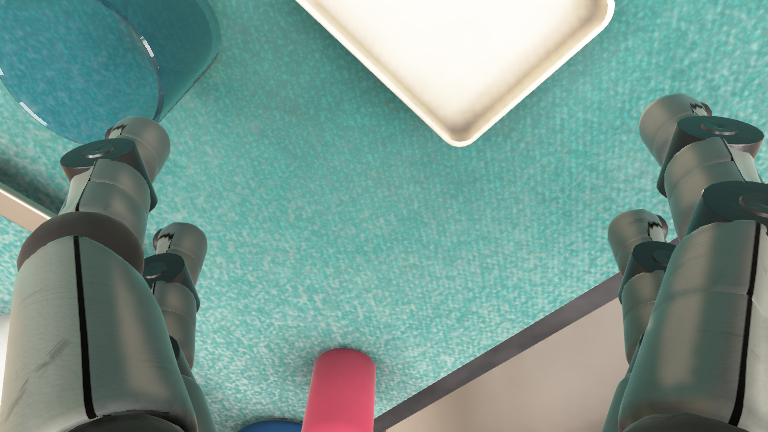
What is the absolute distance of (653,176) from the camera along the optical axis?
26.6 centimetres

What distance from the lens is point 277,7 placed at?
0.720 feet

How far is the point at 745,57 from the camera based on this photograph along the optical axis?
227 millimetres

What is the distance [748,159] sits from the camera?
0.089 m

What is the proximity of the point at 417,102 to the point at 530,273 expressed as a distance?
162 millimetres

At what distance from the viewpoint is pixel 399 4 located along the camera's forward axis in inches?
7.80

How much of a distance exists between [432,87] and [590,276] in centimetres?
18.5

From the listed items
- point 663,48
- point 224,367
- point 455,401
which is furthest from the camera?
point 455,401

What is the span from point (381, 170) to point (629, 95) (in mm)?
142

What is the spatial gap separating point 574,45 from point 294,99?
143 millimetres

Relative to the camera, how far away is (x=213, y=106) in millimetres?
249

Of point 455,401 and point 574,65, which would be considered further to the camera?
point 455,401

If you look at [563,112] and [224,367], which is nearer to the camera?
[563,112]

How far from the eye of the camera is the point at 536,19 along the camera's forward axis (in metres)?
0.200

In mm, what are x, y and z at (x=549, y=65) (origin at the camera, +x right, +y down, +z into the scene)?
(74, -67, 197)

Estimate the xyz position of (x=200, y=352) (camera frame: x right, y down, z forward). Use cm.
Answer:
(-15.2, 11.3, 36.8)

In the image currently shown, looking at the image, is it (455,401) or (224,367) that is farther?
(455,401)

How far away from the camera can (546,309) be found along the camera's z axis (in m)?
0.330

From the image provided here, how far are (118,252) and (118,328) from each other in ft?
0.085

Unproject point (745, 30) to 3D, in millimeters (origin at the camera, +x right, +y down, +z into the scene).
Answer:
(179, -92, 220)

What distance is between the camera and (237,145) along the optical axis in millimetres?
262

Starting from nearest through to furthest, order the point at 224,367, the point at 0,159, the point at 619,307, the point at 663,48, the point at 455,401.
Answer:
the point at 663,48 < the point at 0,159 < the point at 224,367 < the point at 619,307 < the point at 455,401

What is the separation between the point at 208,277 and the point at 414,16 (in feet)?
0.751
